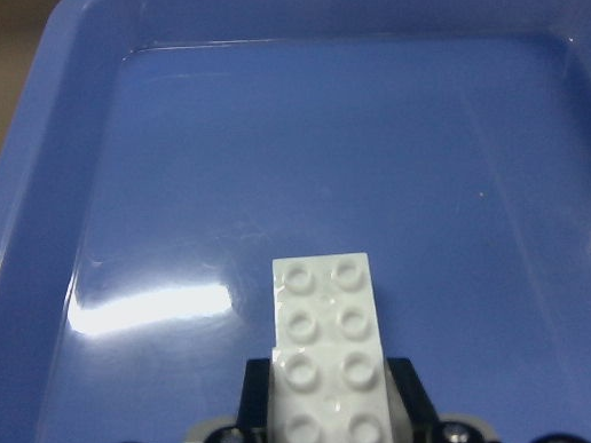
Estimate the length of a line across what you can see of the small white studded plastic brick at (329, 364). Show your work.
True span ≈ 3.1 cm
Edge pixels: (273, 364), (383, 364)
Span in the image = 383 − 273 = 110 px
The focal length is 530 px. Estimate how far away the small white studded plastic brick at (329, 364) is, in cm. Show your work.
Depth = focal length × true span / span in the image = 530 × 3.1 / 110 = 14.9 cm
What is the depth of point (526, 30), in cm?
25.6
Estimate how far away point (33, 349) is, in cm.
17.9
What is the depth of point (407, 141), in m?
0.227
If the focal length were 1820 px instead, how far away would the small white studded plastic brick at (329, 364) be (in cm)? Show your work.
Depth = focal length × true span / span in the image = 1820 × 3.1 / 110 = 51.3 cm
